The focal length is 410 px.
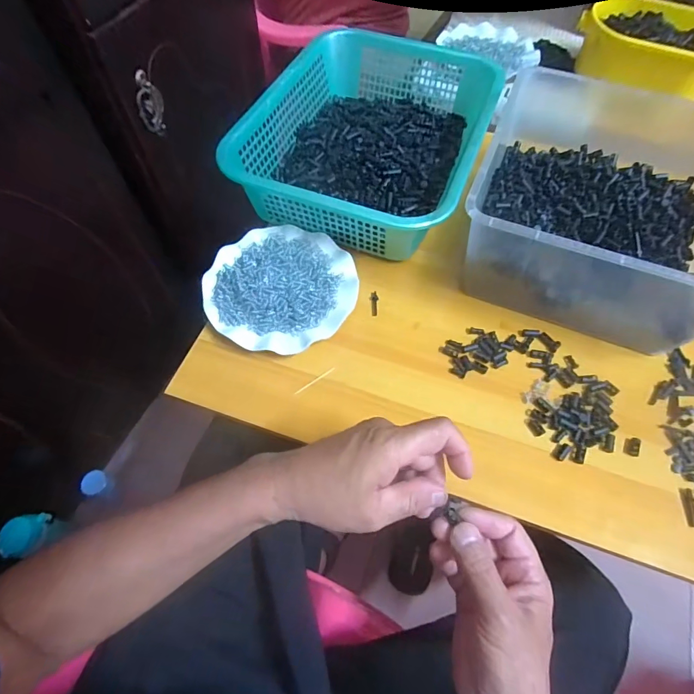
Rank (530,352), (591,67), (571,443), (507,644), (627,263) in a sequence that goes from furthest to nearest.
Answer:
(591,67)
(530,352)
(571,443)
(627,263)
(507,644)

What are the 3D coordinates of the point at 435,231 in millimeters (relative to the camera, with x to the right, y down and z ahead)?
(121, -157, 564)

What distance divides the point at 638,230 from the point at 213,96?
2.289 feet

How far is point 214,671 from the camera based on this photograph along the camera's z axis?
1.252 feet

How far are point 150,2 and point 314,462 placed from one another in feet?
2.112

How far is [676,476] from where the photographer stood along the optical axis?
1.365ft

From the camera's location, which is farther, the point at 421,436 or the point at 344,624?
the point at 344,624

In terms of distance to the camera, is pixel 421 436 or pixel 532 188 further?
pixel 532 188

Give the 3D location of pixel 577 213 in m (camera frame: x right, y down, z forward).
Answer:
(0.292, -0.169, 0.524)

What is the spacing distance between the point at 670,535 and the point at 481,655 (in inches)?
10.04

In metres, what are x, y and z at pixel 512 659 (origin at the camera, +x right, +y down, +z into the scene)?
(0.102, 0.193, 0.254)

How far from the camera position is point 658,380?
0.470 metres

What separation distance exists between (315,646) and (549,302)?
17.51 inches

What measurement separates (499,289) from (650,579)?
75.0 cm

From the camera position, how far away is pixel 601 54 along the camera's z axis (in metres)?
0.691

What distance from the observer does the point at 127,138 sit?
614 millimetres

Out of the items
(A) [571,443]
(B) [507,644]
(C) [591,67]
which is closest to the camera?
(B) [507,644]

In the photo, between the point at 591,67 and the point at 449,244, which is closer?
the point at 449,244

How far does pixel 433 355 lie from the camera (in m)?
0.483

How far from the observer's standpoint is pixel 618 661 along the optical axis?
376 mm

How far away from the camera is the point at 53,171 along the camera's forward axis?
561 millimetres

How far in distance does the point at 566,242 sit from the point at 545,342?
141 mm

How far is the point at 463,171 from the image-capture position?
1.643 ft
